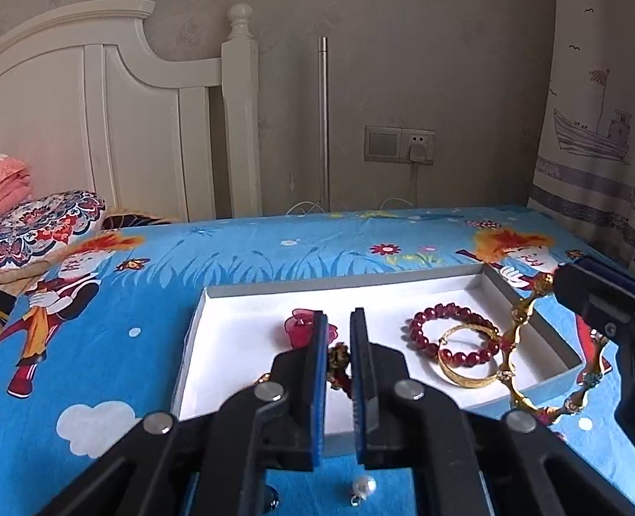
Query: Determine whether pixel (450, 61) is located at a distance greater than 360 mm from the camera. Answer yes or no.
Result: Yes
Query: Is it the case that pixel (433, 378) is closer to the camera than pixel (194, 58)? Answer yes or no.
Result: Yes
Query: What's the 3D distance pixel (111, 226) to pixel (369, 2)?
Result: About 825 mm, straight-line.
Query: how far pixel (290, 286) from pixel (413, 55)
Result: Roughly 691 mm in a straight line.
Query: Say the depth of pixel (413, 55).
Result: 736 mm.
